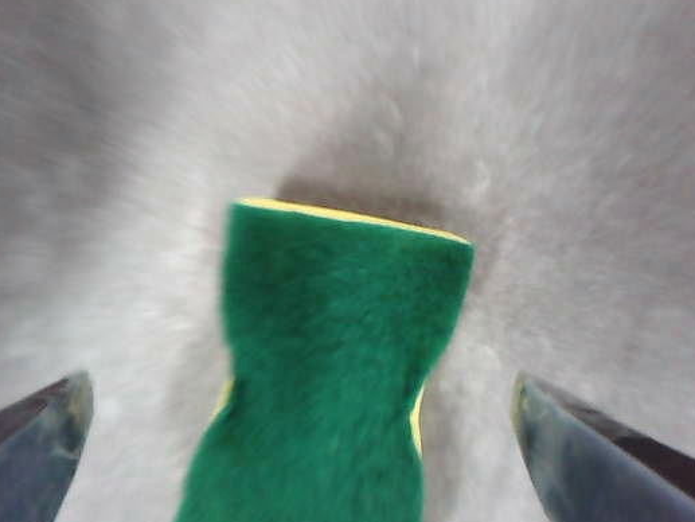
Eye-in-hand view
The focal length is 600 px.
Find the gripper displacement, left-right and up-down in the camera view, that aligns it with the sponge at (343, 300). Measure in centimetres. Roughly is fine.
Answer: Right by 1 cm and up by 1 cm
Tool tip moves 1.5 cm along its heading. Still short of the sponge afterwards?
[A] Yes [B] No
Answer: A
